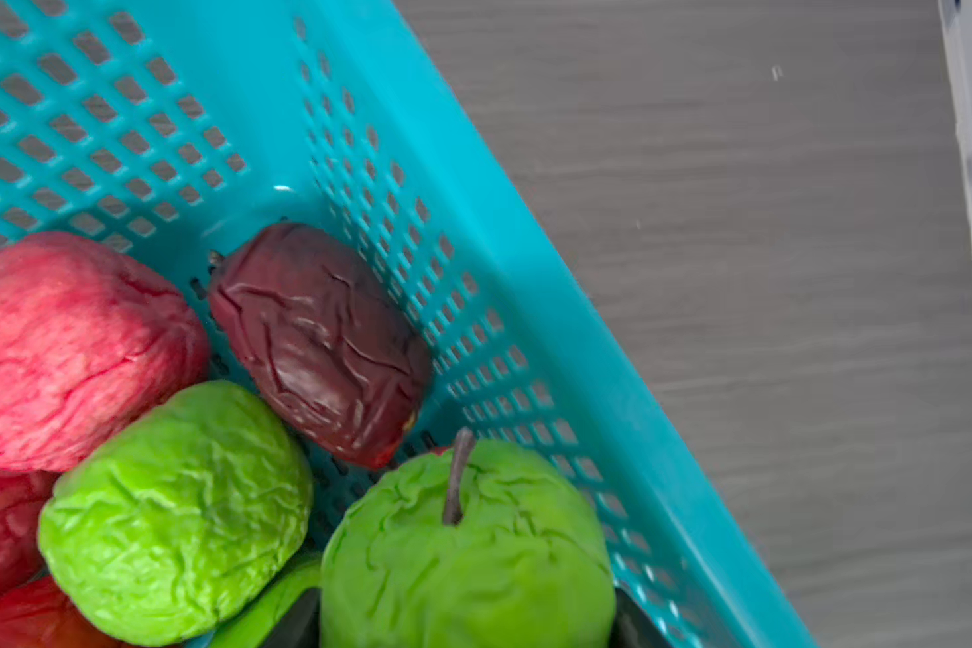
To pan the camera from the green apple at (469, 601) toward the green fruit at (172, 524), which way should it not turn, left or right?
Right

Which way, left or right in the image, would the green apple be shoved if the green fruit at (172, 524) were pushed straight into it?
Right

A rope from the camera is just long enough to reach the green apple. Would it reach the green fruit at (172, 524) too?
No

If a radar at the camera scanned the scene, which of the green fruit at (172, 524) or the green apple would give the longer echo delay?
The green fruit

